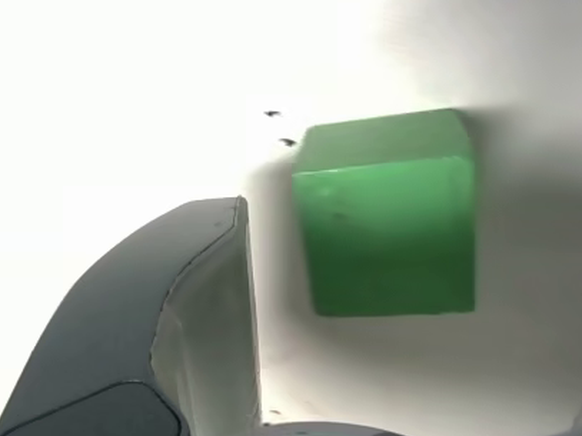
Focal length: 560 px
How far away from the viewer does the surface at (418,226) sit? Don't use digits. One hundred twenty-four millimetres
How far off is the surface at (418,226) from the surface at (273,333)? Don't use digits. Eighty-seven millimetres
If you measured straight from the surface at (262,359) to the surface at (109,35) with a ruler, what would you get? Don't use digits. One hundred nineteen millimetres
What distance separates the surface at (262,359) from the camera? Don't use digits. Two hundred millimetres
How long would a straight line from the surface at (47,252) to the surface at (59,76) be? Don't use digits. Sixty-three millimetres
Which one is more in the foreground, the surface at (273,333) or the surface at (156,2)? The surface at (156,2)
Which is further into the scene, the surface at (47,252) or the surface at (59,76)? The surface at (47,252)
